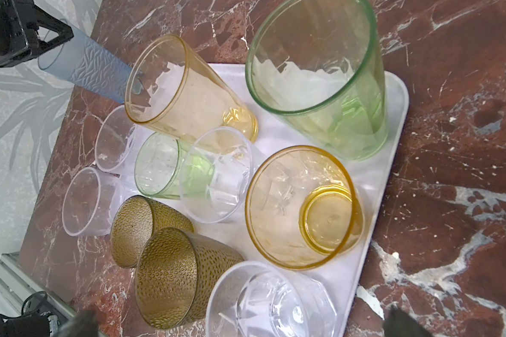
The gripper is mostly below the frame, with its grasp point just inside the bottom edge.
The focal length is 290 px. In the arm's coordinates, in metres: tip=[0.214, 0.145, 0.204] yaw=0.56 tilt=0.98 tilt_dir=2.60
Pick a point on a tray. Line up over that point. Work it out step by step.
Tray: pixel (338, 275)
Spot straight below the gripper: (371, 296)
Error right in the image ≈ -0.024 m
Error up in the image ≈ 0.017 m
Image right, in the arm's axes = (cos(yaw), sin(yaw)) = (cos(0.56), sin(0.56)) = (0.847, 0.531)
Image up, in the arm's axes = (-sin(yaw), cos(yaw)) = (-0.531, 0.847)
Move = error right × image right + error up × image up = -0.024 × (0.847, 0.531) + 0.017 × (-0.531, 0.847) = (-0.029, 0.002) m
Goal = tip + move = (0.214, 0.145) + (-0.029, 0.002) = (0.185, 0.147) m
Length of the move = √((-0.029)² + 0.002²) = 0.029 m
Lined up to begin with (within 0.02 m)? 0.029 ≥ 0.02, so no
